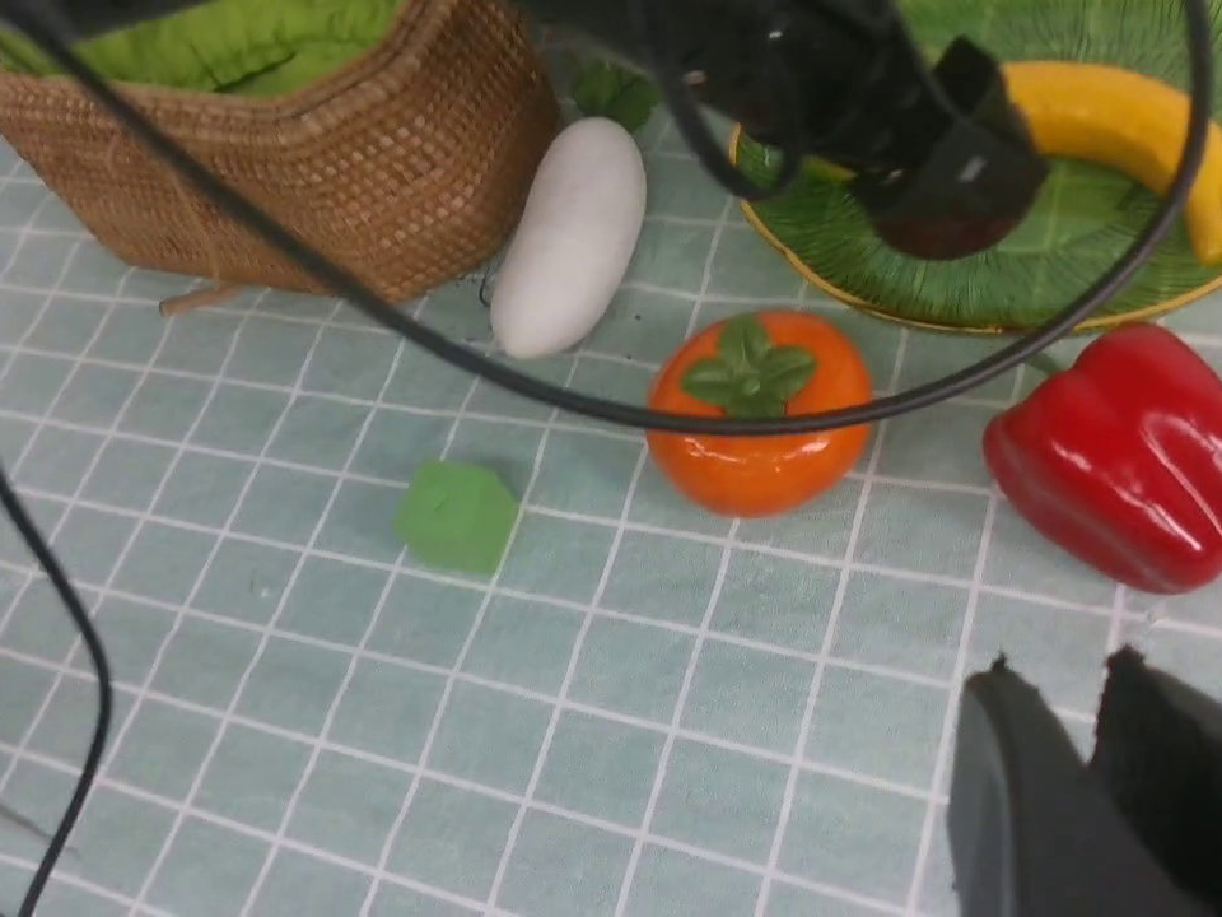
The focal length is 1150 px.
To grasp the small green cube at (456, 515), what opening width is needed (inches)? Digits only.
2.0

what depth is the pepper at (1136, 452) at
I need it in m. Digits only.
0.376

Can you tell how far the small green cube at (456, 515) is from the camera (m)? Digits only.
0.475

